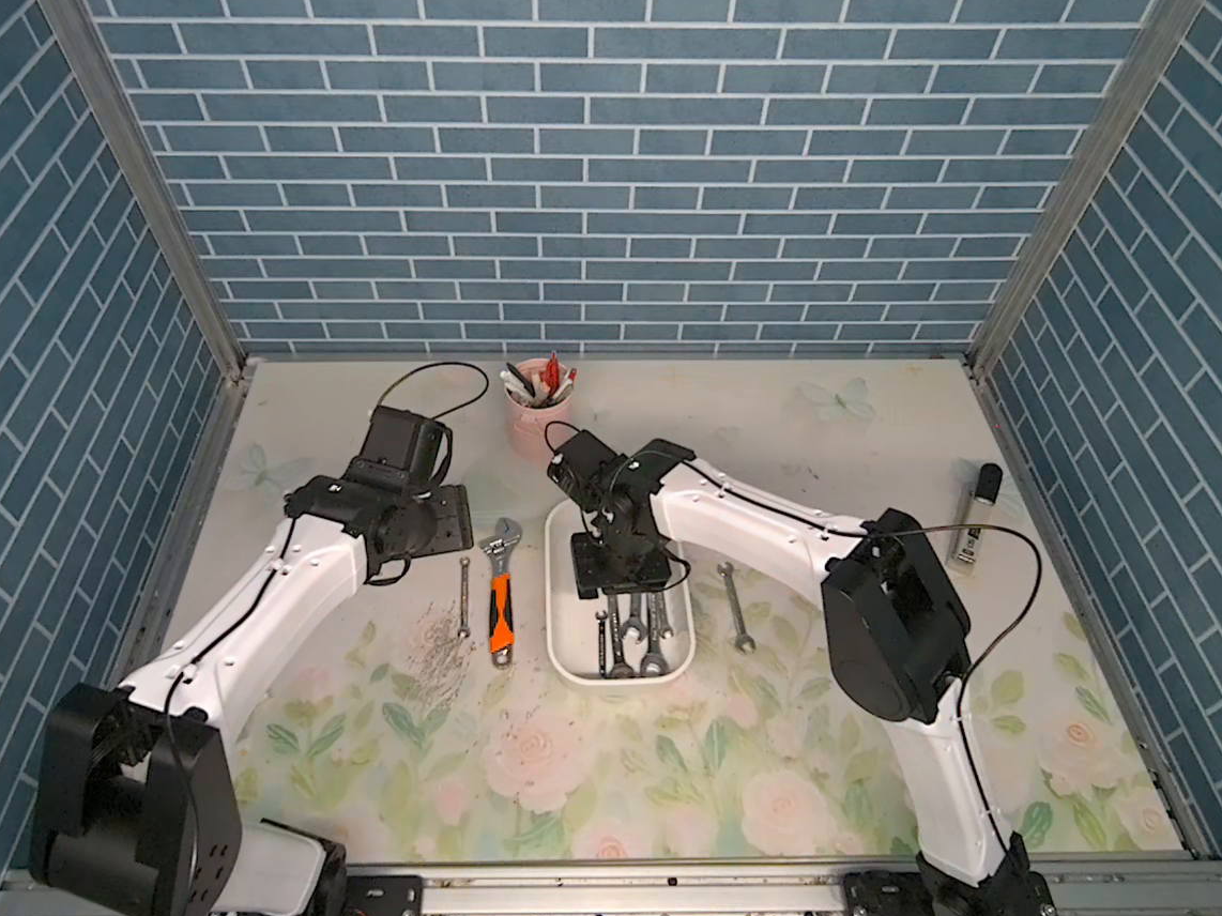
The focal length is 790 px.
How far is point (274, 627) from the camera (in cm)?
50.0
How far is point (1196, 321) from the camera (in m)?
0.844
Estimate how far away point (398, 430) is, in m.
0.666
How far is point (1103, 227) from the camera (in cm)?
99.7
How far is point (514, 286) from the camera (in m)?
1.159
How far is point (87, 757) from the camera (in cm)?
41.8
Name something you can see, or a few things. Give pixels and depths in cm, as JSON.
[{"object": "orange black adjustable wrench", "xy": [507, 534], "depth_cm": 101.7}]
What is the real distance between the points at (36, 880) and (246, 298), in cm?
88.6
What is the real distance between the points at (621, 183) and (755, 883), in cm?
82.0
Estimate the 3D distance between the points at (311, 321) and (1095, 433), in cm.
110.9
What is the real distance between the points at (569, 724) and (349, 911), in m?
0.275
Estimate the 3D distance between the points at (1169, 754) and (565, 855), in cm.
69.4
